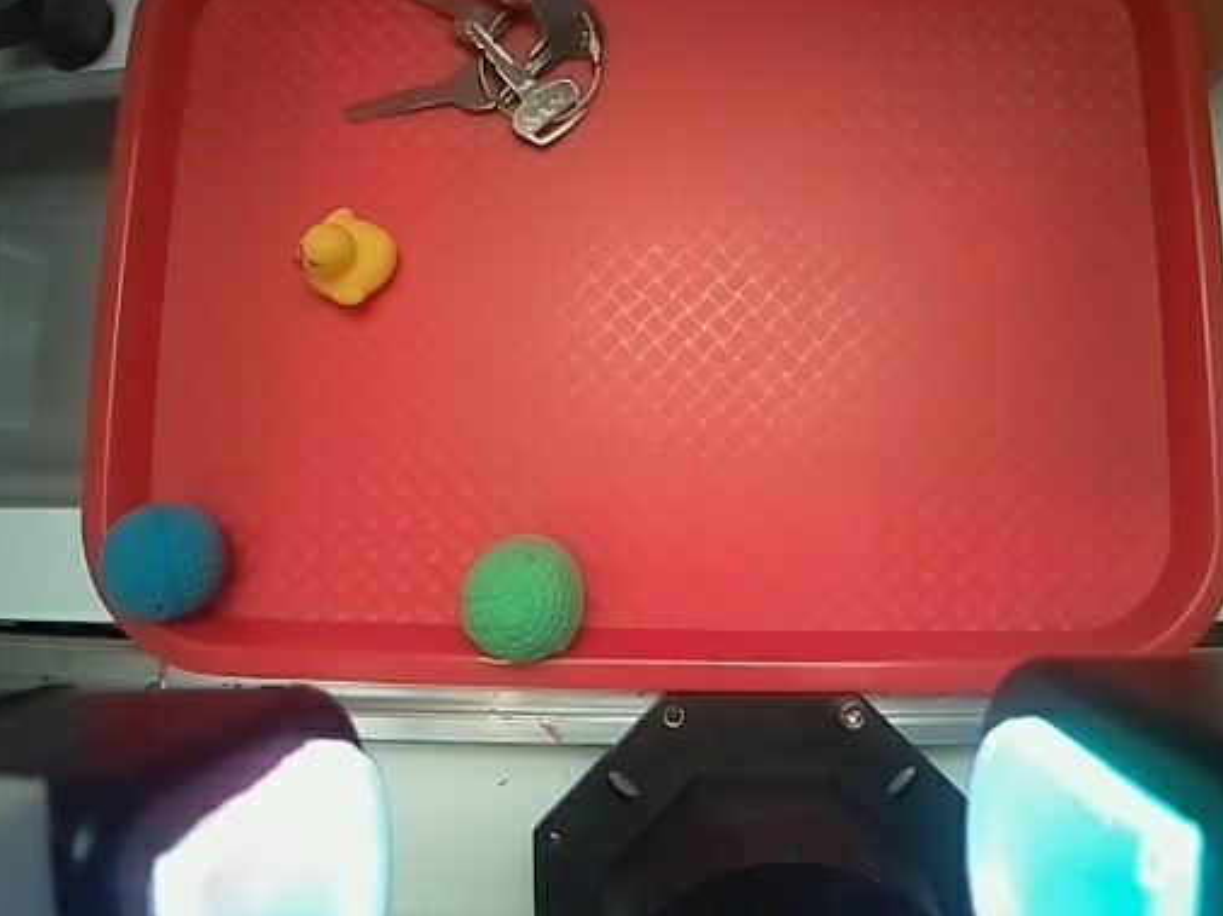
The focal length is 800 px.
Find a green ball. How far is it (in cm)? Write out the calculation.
Pixel: (523, 595)
Edge pixels: (523, 537), (523, 661)
Size in pixels = 661 − 537 = 124 px
Actual size ≈ 3.9 cm
Distance from the camera = focal length × actual size / size in pixels = 800 × 3.9 / 124 = 25.2 cm
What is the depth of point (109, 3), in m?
0.321
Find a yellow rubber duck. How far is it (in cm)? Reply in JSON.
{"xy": [349, 259], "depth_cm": 28.4}
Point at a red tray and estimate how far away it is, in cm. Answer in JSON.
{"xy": [1209, 341], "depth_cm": 27.3}
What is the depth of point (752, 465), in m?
0.289
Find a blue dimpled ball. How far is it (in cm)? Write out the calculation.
Pixel: (163, 559)
Edge pixels: (100, 561), (225, 561)
Size in pixels = 225 − 100 = 125 px
Actual size ≈ 4.0 cm
Distance from the camera = focal length × actual size / size in pixels = 800 × 4.0 / 125 = 25.6 cm
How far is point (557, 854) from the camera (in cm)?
26.4
